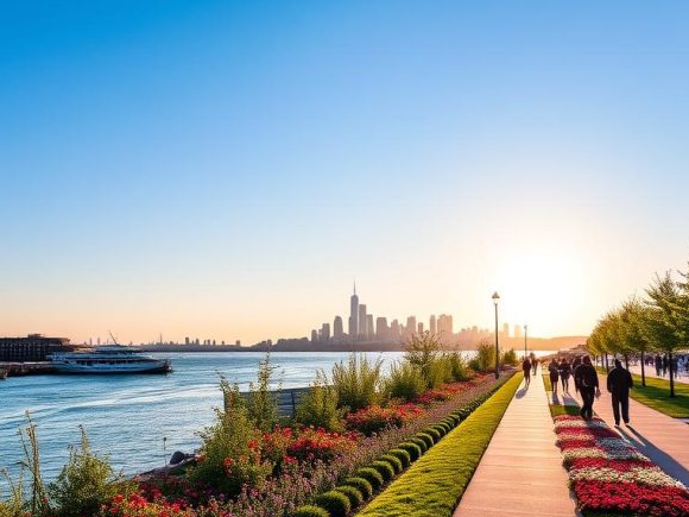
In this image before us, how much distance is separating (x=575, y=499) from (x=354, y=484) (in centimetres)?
381

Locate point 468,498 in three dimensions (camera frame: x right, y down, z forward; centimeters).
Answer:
(207, 397, 871)

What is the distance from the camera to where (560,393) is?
29.0m

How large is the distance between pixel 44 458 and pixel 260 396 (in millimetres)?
15031

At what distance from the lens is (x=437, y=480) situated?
31.4ft

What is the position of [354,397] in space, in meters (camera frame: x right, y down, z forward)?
(0.42, 5.16, 19.94)

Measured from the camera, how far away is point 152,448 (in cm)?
2498

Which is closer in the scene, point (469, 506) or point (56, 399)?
point (469, 506)

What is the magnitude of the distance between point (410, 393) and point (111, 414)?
90.5 feet

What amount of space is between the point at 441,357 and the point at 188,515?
30661 millimetres

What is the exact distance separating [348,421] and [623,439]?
25.7 ft

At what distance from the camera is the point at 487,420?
1754 centimetres

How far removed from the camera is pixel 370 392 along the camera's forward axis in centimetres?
2045

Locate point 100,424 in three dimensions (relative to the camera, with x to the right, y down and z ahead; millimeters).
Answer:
(-15503, 10697, 35239)

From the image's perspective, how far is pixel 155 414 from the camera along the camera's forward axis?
41154 millimetres

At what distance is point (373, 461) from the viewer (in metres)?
11.4

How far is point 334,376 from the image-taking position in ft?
67.8

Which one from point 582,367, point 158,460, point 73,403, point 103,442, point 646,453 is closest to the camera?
point 646,453

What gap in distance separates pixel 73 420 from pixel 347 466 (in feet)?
113

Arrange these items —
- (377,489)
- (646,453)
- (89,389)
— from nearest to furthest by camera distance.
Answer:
1. (377,489)
2. (646,453)
3. (89,389)

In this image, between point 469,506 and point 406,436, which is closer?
point 469,506

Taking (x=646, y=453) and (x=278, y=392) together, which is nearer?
(x=646, y=453)

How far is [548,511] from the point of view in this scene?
25.9ft
